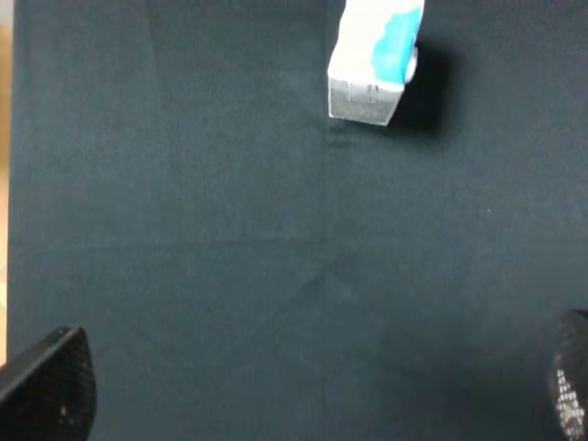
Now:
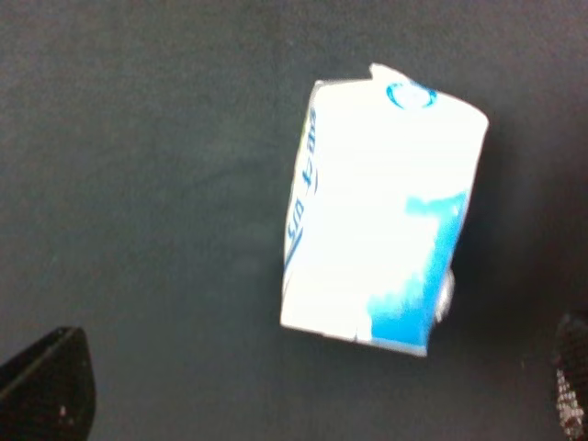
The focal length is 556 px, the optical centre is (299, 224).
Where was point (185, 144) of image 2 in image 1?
[259, 66]
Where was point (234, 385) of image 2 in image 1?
[285, 233]
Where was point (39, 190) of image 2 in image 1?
[167, 97]
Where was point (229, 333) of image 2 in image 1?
[282, 194]
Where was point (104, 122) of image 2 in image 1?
[210, 54]
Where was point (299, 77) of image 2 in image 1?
[331, 24]
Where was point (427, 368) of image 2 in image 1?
[419, 220]
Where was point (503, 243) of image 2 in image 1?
[466, 128]
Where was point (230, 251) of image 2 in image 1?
[285, 136]
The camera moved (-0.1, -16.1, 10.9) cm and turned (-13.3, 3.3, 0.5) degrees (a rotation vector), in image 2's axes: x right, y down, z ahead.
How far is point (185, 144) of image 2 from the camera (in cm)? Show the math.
Same point in image 1: (259, 66)
Lens distortion: small
Without the rotation = (259, 66) rotated by (13.3, -3.3, -0.5) degrees = (219, -87)
Shift in y = -87 - 144 = -231 px
Pixels from centre = -87 - 224 = -311 px
Depth = (focal length × move down - pixels from centre × move ahead) / shift = (556 × (-16.1) - (-311) × 10.9) / (-231) = (-8951.6 - (-3389.9)) / (-231) = -5561.7 / (-231) = 24.1 cm
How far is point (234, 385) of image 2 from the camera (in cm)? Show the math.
Same point in image 1: (285, 233)
Lens distortion: small
Without the rotation = (285, 233) rotated by (13.3, -3.3, -0.5) degrees = (252, 102)
Shift in y = 102 - 385 = -283 px
Pixels from centre = 102 - 224 = -122 px
Depth = (focal length × move down - pixels from centre × move ahead) / shift = (556 × (-16.1) - (-122) × 10.9) / (-283) = (-8951.6 - (-1329.8)) / (-283) = -7621.8 / (-283) = 26.9 cm
